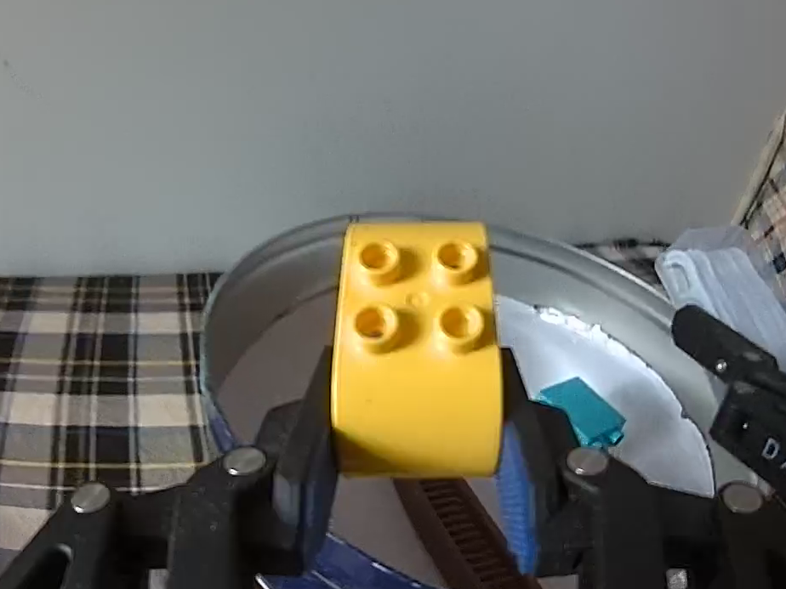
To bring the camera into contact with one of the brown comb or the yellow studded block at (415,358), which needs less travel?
the yellow studded block
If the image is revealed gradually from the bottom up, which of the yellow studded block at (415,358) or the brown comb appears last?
the yellow studded block
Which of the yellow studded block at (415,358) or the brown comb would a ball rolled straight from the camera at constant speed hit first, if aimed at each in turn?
the yellow studded block
